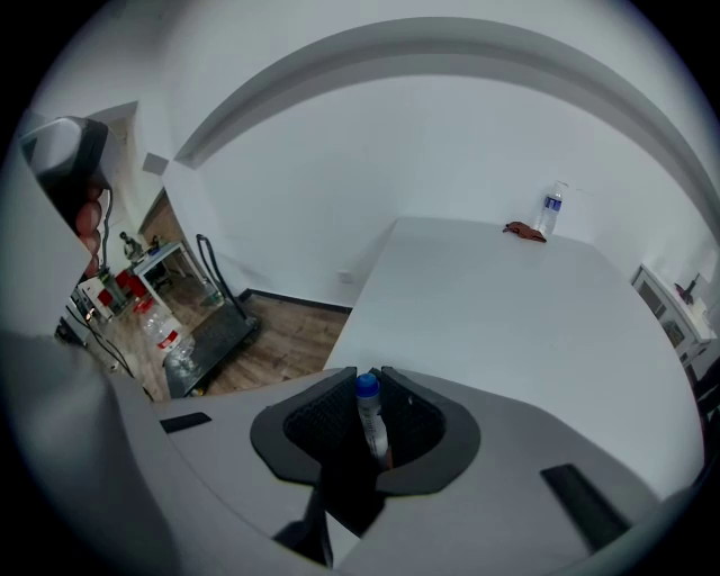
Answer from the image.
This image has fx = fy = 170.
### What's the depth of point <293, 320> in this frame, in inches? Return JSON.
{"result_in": 42.2}

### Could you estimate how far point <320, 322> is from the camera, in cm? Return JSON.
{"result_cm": 103.4}

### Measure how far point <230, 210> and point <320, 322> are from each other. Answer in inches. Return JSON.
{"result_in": 36.5}

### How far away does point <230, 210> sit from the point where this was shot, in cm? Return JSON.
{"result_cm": 86.5}

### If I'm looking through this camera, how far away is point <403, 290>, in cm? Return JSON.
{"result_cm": 31.5}

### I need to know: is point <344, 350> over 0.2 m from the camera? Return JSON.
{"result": true}

